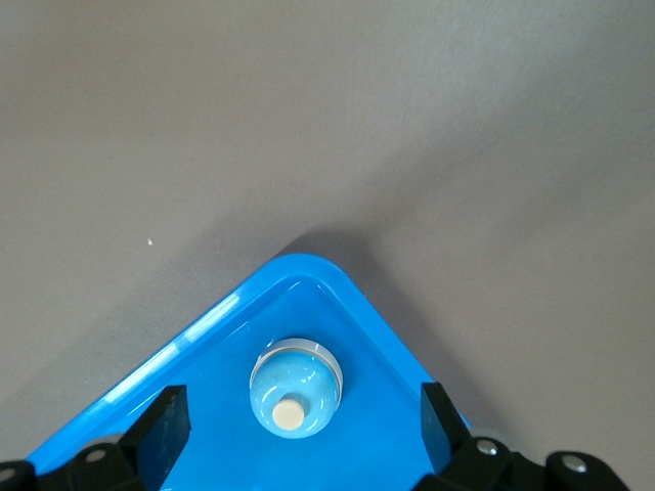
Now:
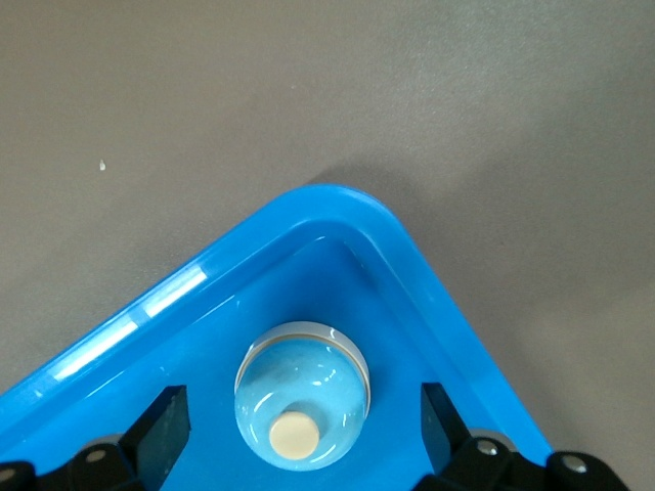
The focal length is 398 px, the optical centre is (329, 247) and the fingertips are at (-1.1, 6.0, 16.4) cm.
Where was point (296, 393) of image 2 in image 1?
[288, 388]
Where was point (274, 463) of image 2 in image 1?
[277, 434]
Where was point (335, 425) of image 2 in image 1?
[315, 407]
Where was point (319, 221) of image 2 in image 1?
[296, 276]
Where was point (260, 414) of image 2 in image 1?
[266, 403]
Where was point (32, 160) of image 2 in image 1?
[102, 240]
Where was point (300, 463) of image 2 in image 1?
[294, 433]
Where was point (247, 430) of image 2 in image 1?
[258, 413]
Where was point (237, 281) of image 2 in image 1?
[247, 314]
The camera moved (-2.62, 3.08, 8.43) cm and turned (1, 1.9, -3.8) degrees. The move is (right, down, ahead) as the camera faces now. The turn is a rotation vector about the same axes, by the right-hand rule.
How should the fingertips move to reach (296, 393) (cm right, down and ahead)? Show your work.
In image 1: (288, 388)
Lens distortion: small
With the camera's turn undone = (288, 388) rotated by (-1, -1.9, 3.8) degrees = (265, 393)
Shift in x = 265 − 296 = -31 px
Pixels from centre = 265 − 329 = -64 px
Depth = (focal length × move right − pixels from centre × move ahead) ÷ shift = (398 × (-2.62) − (-64) × 8.43) ÷ (-31) = (-1042.76 − (-539.52)) ÷ (-31) = -503.24 ÷ (-31) = 16.2 cm
Right of the camera = (x − centre x) × depth ÷ focal length = (296 − 329) × 16.2 ÷ 398 = -1.3 cm
Down from the camera = (y − centre y) × depth ÷ focal length = (393 − 247) × 16.2 ÷ 398 = 5.9 cm
Offset = (right, down, depth) − fingertips = (-1.3, 5.9, 16.2) − (-1.1, 6.0, 16.4) = (-0.2, -0.1, -0.2) cm
Between the fingers? yes
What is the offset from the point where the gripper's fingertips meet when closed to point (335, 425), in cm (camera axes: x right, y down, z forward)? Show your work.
In image 1: (315, 407)
Lens distortion: small
With the camera's turn undone = (315, 407) rotated by (-1, -1.9, 3.8) degrees = (291, 414)
Shift in x = 291 − 335 = -44 px
Pixels from centre = 291 − 329 = -38 px
Depth = (focal length × move right − pixels from centre × move ahead) ÷ shift = (398 × (-2.62) − (-38) × 8.43) ÷ (-44) = (-1042.76 − (-320.34)) ÷ (-44) = -722.42 ÷ (-44) = 16.4 cm
Right of the camera = (x − centre x) × depth ÷ focal length = (335 − 329) × 16.4 ÷ 398 = 0.2 cm
Down from the camera = (y − centre y) × depth ÷ focal length = (425 − 247) × 16.4 ÷ 398 = 7.3 cm
Offset = (right, down, depth) − fingertips = (0.2, 7.3, 16.4) − (-1.1, 6.0, 16.4) = (1.3, 1.3, 0.0) cm
Between the fingers? maybe
